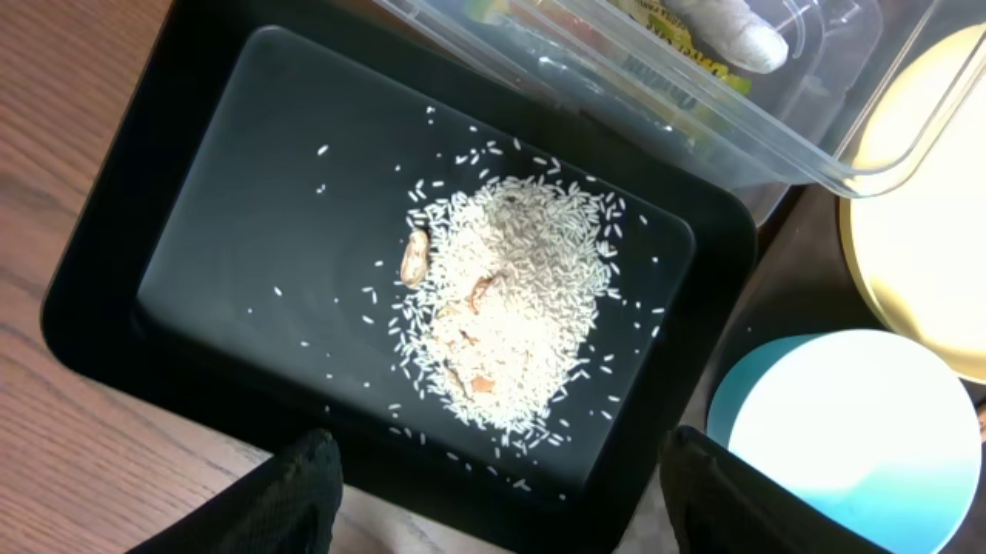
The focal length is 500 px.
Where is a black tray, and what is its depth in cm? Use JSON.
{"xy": [142, 351], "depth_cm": 24.1}
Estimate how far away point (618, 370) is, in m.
0.26
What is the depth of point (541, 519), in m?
0.25
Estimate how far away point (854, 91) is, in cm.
25.6
